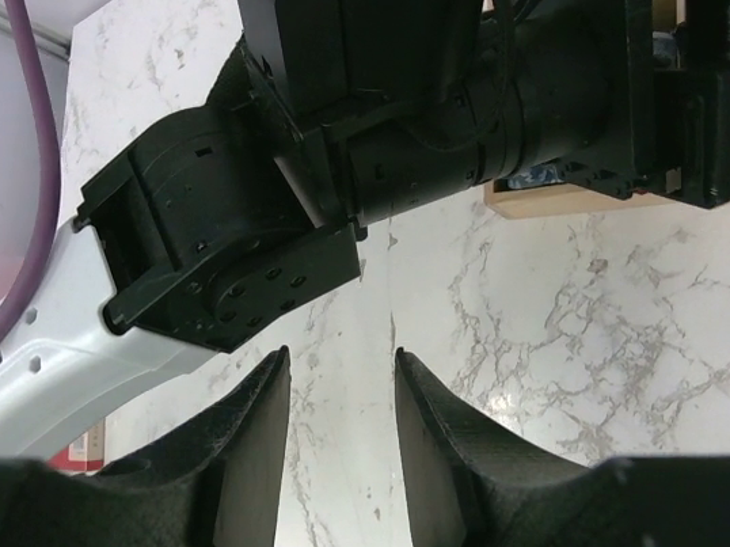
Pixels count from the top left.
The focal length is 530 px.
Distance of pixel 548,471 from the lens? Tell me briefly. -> Its depth is about 0.068 m.
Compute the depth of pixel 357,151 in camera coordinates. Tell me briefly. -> It's 0.178 m away.
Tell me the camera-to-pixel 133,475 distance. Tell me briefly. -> 0.065 m.
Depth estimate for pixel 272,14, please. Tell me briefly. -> It's 0.129 m away.
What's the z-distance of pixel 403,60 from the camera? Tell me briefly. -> That's 0.147 m.
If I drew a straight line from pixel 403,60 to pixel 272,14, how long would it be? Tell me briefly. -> About 0.038 m, straight-line.
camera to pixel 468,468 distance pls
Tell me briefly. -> 0.069 m or so.
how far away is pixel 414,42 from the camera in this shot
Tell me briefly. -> Maybe 0.143 m.
